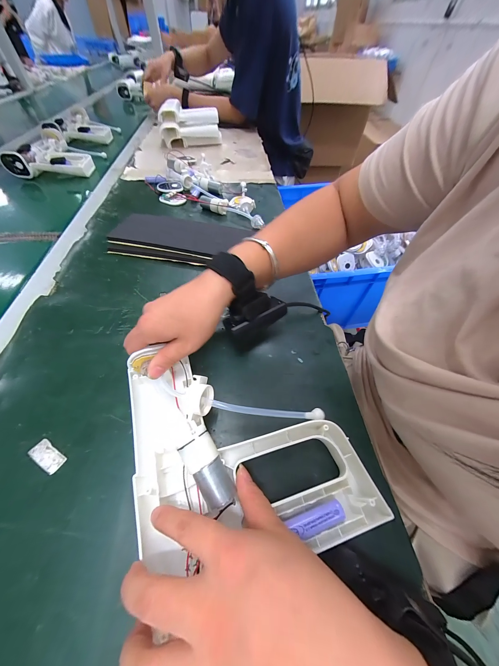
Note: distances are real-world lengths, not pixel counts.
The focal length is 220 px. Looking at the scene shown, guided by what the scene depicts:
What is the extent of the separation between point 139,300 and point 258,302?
19.7 cm

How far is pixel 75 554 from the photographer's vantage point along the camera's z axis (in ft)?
0.569

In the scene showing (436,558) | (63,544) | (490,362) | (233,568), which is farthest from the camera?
(436,558)

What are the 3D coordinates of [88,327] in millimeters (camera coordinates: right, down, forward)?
(-208, -7, 287)

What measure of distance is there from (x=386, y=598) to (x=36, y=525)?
0.856 feet

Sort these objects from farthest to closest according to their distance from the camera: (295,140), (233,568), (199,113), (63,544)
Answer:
(295,140) > (199,113) > (63,544) > (233,568)

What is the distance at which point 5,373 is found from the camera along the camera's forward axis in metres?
0.240

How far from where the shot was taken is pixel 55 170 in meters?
0.544

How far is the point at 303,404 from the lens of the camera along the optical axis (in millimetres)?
250

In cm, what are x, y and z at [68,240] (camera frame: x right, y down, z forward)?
(-32.6, -16.6, 39.8)

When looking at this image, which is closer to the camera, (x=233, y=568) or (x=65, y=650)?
(x=233, y=568)

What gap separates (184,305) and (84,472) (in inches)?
7.00

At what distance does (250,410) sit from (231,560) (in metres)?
0.099

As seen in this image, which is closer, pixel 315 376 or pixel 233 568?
pixel 233 568

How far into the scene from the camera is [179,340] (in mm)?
210

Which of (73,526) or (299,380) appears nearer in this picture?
(73,526)

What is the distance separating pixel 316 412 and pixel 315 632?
0.144 m

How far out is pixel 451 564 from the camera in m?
0.265

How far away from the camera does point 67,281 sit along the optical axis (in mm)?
335

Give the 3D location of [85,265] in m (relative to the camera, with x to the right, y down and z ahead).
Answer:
(-0.268, -0.110, 0.361)

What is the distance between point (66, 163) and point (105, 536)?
0.757 m

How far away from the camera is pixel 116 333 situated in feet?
0.934

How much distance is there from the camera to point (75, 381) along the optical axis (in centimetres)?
25.1
